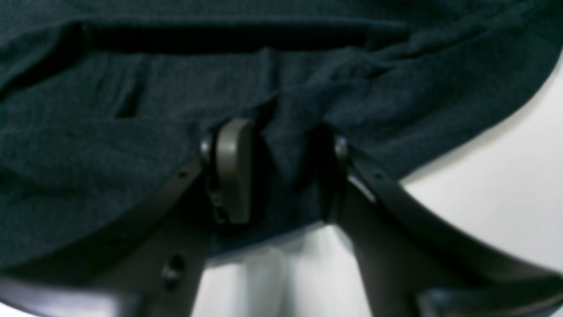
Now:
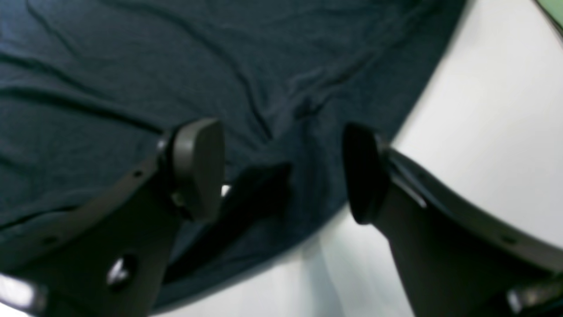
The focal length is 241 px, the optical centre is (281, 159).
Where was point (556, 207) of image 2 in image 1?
out of view
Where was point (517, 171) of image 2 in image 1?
out of view
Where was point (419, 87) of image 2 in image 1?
[528, 99]
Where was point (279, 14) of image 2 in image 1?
out of view
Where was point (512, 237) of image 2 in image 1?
on the gripper
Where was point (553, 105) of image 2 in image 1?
out of view
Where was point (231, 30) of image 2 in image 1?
out of view
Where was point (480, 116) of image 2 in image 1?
out of view
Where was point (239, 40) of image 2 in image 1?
out of view
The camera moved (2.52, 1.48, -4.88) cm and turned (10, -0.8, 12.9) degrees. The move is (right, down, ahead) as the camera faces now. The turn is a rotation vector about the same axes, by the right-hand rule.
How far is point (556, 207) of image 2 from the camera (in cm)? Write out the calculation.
Match in image 1: out of view, so can't triangulate
Estimated depth ≈ 15.2 cm
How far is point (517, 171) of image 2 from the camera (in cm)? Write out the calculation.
Match in image 1: out of view, so can't triangulate
Estimated depth ≈ 16.2 cm
